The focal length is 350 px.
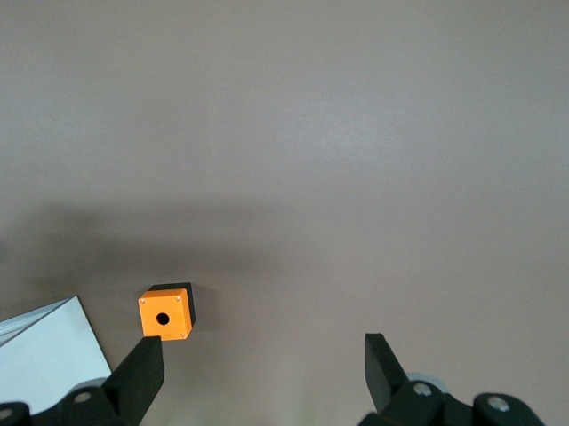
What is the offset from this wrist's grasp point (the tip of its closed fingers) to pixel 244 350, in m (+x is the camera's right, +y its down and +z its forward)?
(-0.070, 0.198, 0.486)

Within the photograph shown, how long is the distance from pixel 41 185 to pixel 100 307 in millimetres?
241

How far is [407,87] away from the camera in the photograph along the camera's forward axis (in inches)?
22.36

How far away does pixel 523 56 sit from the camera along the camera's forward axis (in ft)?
1.834

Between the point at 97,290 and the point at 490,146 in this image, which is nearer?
the point at 490,146

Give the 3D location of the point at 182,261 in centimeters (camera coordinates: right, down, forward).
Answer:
(-18.8, 8.5, 62.0)

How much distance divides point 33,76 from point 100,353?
502 mm

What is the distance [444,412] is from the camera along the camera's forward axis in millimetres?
98

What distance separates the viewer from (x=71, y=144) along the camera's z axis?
585 mm

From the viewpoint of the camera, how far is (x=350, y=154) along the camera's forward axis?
0.587 meters

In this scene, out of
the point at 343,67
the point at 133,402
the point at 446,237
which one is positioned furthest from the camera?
the point at 446,237

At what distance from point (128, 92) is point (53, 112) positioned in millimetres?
133

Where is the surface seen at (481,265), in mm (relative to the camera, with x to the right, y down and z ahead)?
(353, 93, 619)

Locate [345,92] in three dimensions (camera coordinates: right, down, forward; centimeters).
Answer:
(9.7, -20.2, 57.0)

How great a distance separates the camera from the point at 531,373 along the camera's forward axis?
2.145 ft

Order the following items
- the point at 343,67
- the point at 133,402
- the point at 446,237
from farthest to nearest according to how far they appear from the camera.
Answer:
1. the point at 446,237
2. the point at 343,67
3. the point at 133,402

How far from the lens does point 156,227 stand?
60.9cm

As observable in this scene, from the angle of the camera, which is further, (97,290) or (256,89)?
(97,290)

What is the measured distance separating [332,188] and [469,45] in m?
0.322

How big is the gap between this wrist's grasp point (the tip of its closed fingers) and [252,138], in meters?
0.462

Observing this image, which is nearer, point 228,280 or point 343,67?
point 343,67

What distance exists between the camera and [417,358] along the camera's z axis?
0.650 meters

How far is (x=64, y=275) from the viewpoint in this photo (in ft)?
2.045

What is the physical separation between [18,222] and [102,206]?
0.156 m

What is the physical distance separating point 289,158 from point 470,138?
310 millimetres

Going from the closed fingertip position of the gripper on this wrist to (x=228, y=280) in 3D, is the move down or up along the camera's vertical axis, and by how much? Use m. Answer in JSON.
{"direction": "down", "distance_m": 0.061}

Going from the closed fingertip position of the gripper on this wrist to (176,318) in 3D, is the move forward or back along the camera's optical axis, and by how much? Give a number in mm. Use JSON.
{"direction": "forward", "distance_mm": 411}
